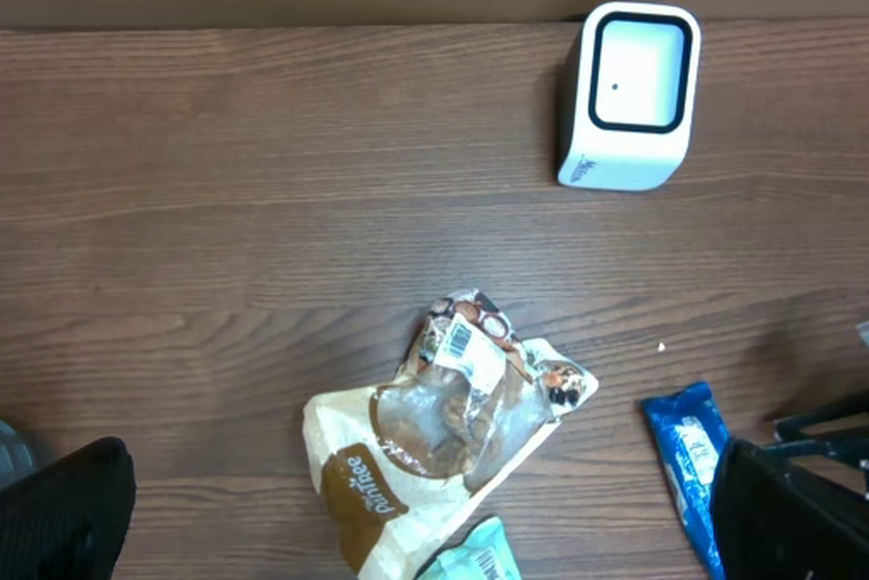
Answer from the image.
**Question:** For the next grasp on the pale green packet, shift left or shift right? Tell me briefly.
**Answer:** Looks like right.

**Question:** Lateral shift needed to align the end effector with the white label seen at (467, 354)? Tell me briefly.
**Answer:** Around 1.5 inches to the right.

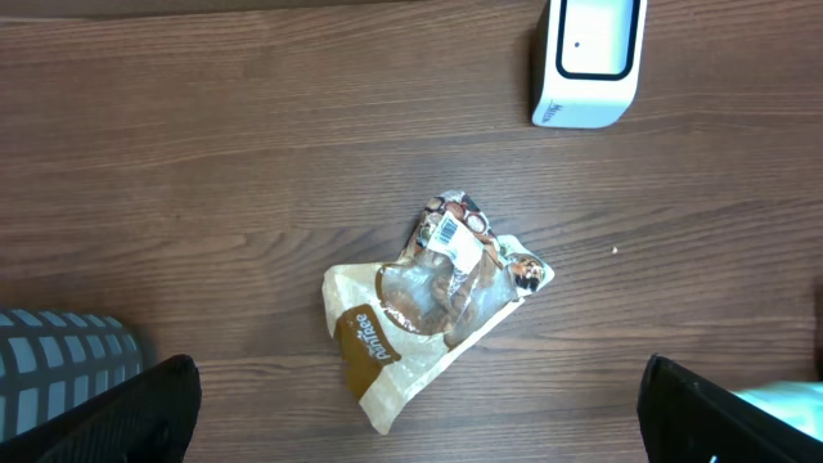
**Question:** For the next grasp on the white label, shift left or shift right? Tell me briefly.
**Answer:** Looks like right.

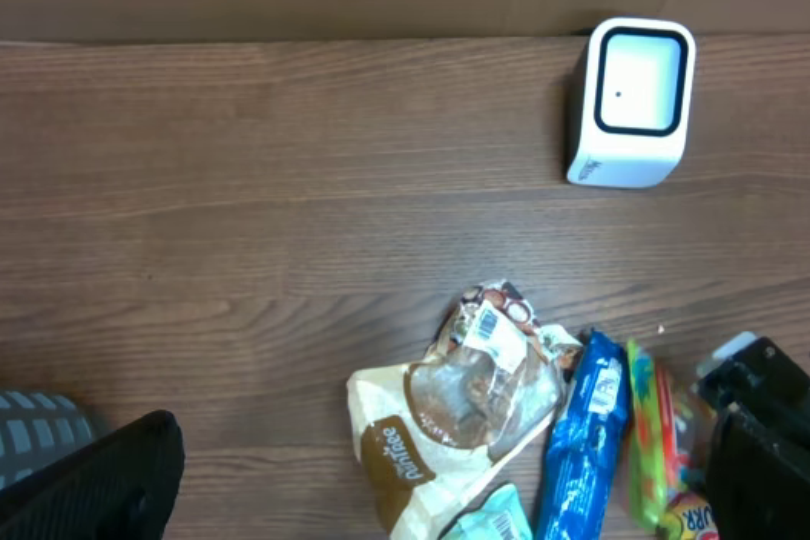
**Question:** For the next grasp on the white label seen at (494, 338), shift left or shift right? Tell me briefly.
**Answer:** Looks like right.

